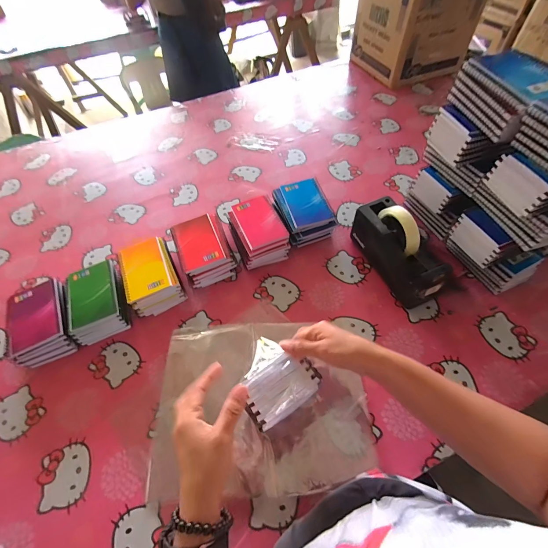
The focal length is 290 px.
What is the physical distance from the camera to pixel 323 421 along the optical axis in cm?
44.3

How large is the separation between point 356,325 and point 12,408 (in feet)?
1.972

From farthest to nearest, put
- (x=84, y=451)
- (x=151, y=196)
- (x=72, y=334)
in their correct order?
(x=151, y=196) > (x=72, y=334) > (x=84, y=451)

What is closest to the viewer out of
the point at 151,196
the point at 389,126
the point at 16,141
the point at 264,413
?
the point at 264,413

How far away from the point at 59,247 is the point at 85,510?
1.750 feet

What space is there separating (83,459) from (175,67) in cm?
181.8

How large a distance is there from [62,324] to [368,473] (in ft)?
1.796

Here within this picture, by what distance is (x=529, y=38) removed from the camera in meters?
1.596

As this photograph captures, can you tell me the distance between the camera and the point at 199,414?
302mm

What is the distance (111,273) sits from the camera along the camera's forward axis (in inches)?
21.86

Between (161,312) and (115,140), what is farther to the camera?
(115,140)

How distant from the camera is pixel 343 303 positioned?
0.551 metres

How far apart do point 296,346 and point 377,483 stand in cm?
18.4

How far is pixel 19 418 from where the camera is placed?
1.540 feet

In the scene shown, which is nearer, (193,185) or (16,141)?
(193,185)

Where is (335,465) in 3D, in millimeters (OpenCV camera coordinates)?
(88, 273, 411)

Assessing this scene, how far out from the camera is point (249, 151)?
84.0 centimetres

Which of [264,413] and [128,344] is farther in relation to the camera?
[128,344]

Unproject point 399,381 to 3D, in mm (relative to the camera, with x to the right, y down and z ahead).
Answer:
(145, 125, 334)

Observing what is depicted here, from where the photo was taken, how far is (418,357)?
0.488 metres

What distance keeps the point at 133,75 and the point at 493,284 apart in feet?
8.634

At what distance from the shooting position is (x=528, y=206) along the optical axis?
1.360 feet

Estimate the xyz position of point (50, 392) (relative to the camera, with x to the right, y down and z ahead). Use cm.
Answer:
(-38.0, 20.2, 49.1)
